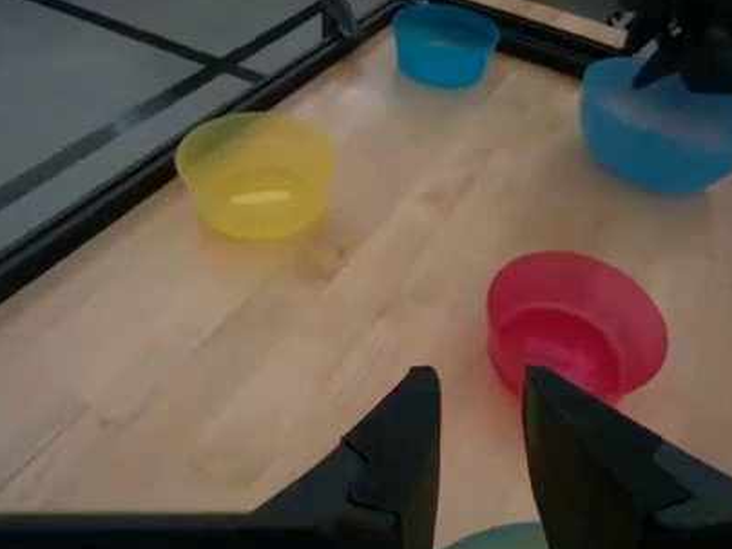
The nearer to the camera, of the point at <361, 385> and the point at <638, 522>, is the point at <638, 522>.
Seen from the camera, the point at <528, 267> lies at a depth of 40.6 cm.
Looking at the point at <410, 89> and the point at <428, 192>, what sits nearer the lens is the point at <428, 192>.
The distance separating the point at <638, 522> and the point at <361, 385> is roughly 32.4 cm.
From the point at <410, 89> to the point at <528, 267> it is 31.5 cm.
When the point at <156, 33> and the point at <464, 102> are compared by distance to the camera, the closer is the point at <464, 102>.
